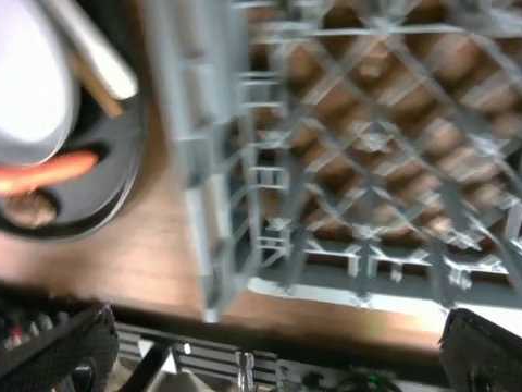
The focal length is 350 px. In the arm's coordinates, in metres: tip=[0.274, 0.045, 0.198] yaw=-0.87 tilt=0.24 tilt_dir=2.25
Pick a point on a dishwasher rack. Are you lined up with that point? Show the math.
Dishwasher rack: at (504, 234)
Spot straight below the gripper: (343, 134)
Gap right in the picture: about 0.131 m
Gap up in the picture: about -0.070 m
Picture right, in the arm's axes = (cos(yaw), sin(yaw)) = (cos(-0.87), sin(-0.87)) = (0.645, -0.764)
Picture up, in the arm's axes = (-sin(yaw), cos(yaw)) = (0.764, 0.645)
Move = gap right * picture right + gap up * picture up = 0.131 * (0.645, -0.764) + (-0.070) * (0.764, 0.645) = (0.031, -0.145) m
Target = tip + move = (0.274, 0.045) + (0.031, -0.145) = (0.305, -0.100) m
Distance to move = sqrt(0.031^2 + (-0.145)^2) = 0.148 m
Lined up (within 0.02 m)? 0.148 >= 0.02, so no
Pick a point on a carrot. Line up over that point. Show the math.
Carrot: at (5, 180)
Spot straight below the gripper: (343, 134)
Gap right in the picture: about -0.333 m
Gap up in the picture: about -0.062 m
Picture right, in the arm's axes = (cos(yaw), sin(yaw)) = (cos(-0.87), sin(-0.87)) = (0.645, -0.764)
Picture up, in the arm's axes = (-sin(yaw), cos(yaw)) = (0.764, 0.645)
Move = gap right * picture right + gap up * picture up = -0.333 * (0.645, -0.764) + (-0.062) * (0.764, 0.645) = (-0.262, 0.214) m
Target = tip + move = (0.274, 0.045) + (-0.262, 0.214) = (0.012, 0.259) m
Distance to move = sqrt((-0.262)^2 + 0.214^2) = 0.338 m
Lined up before the move (within 0.02 m)? 0.338 >= 0.02, so no
